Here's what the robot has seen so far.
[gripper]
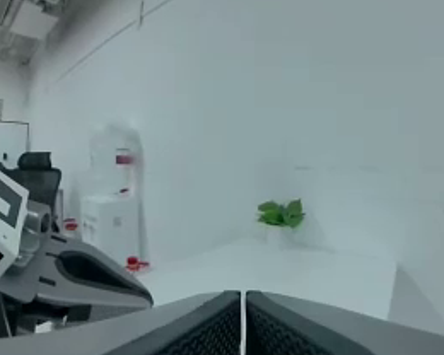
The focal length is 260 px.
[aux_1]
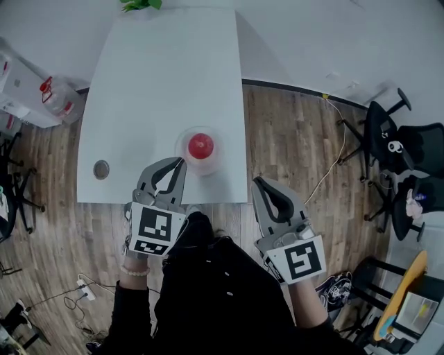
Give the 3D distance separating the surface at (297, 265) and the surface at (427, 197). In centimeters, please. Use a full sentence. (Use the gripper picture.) The straight-line distance between the surface at (297, 265) and the surface at (427, 197) is 47.2 cm.
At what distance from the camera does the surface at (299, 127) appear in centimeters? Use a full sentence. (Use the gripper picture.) Measured from the camera, the surface at (299, 127) is 95.0 cm away.
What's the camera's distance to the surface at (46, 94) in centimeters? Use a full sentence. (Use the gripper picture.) The camera sees the surface at (46, 94) at a depth of 333.7 cm.
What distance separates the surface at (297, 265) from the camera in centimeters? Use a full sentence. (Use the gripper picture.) The camera sees the surface at (297, 265) at a depth of 78.7 cm.
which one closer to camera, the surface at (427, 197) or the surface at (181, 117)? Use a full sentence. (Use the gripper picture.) Between the surface at (427, 197) and the surface at (181, 117), the one more in the foreground is the surface at (427, 197).
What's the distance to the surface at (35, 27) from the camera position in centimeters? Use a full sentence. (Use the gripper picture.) The depth of the surface at (35, 27) is 280.8 cm.
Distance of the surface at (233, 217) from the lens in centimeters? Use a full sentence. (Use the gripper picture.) The distance from the camera to the surface at (233, 217) is 117.8 cm.
